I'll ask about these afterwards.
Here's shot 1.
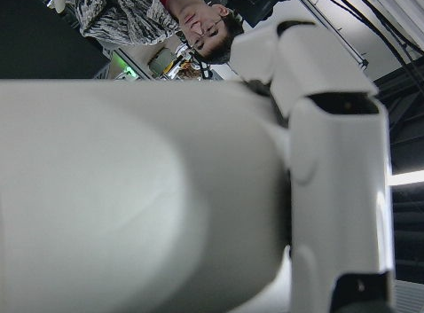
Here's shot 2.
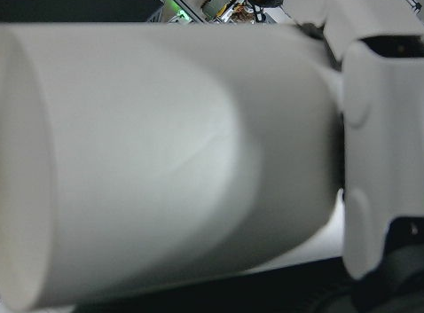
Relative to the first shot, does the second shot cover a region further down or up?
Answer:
Down
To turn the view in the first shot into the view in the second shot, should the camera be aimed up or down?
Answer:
Down
